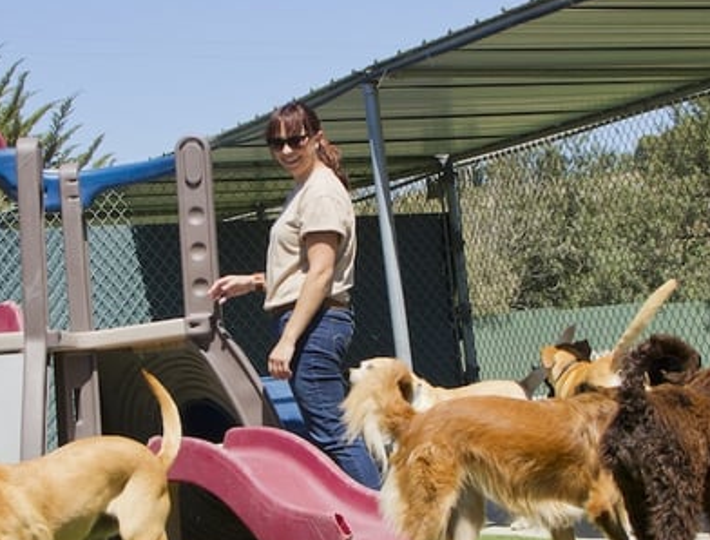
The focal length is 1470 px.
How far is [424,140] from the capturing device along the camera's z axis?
1251 centimetres

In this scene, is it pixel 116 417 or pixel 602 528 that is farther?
pixel 116 417

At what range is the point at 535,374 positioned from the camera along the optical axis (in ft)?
31.6

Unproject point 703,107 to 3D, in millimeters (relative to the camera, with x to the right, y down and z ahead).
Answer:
(4536, -2108, 19236)

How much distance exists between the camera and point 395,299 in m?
9.22

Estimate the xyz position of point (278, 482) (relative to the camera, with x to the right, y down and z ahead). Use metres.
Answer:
(-0.37, 1.01, 7.00)

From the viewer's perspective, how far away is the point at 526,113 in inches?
457

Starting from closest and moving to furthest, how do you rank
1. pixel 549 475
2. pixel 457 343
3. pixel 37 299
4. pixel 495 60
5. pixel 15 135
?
pixel 549 475, pixel 37 299, pixel 495 60, pixel 457 343, pixel 15 135

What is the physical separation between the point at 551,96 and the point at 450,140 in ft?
5.83

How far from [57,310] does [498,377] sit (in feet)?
15.1

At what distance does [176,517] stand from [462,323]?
19.1 ft

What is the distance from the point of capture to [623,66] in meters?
10.0

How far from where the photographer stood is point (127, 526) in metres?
6.08

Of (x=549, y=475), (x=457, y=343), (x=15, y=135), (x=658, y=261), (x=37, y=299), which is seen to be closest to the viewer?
(x=549, y=475)

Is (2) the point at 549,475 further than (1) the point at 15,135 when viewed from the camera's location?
No

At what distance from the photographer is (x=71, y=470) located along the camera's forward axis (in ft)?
19.6

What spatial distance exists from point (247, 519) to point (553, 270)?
37.4 ft

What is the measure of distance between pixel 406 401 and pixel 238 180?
7348mm

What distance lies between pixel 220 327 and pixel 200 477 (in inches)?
33.6

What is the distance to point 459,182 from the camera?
45.7 feet

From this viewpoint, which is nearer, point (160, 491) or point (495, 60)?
point (160, 491)

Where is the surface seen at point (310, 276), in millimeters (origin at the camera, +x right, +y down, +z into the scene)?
(-206, 30, 6854)

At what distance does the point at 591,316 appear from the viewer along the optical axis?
16392 millimetres
